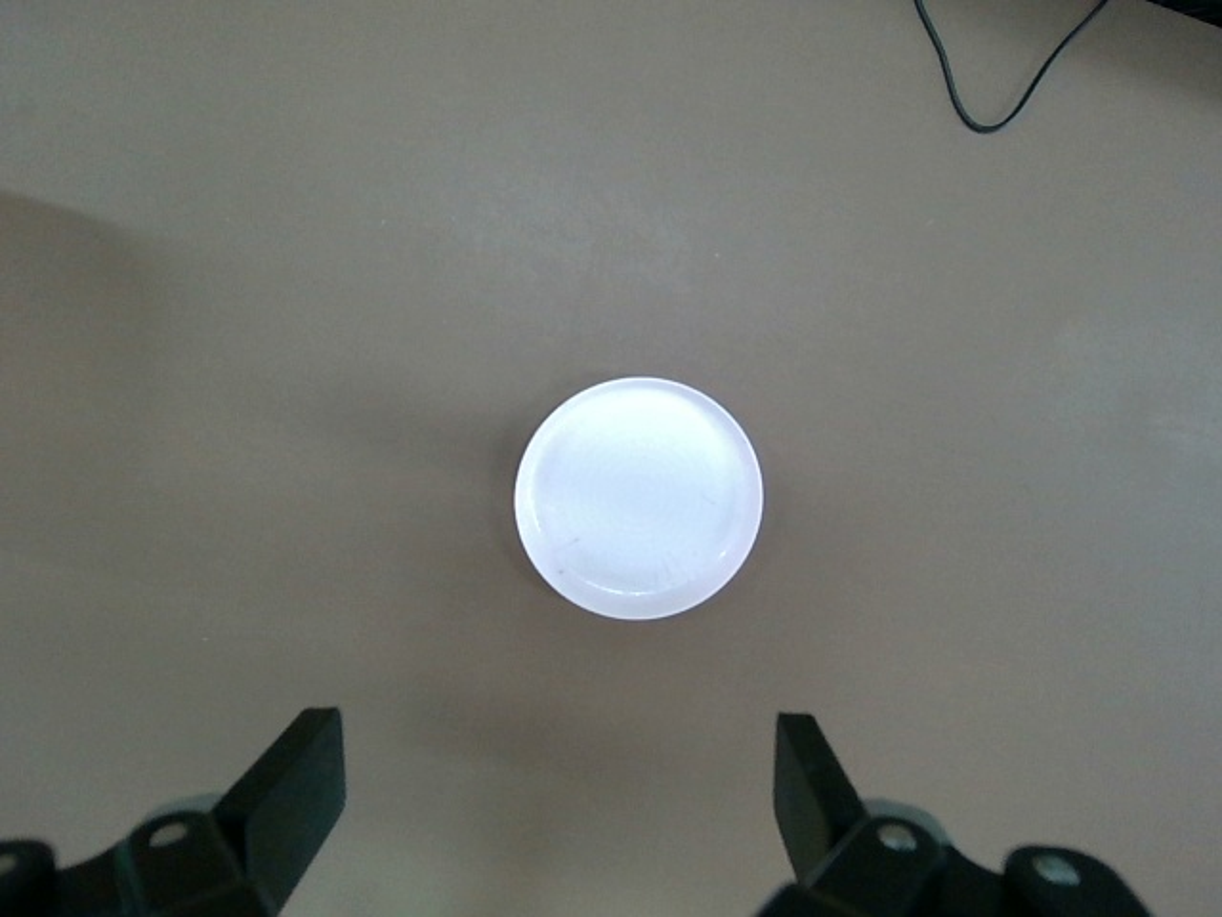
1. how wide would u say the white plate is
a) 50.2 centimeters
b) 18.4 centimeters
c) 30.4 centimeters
b
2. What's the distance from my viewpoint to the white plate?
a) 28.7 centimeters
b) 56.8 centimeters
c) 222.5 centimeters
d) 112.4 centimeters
b
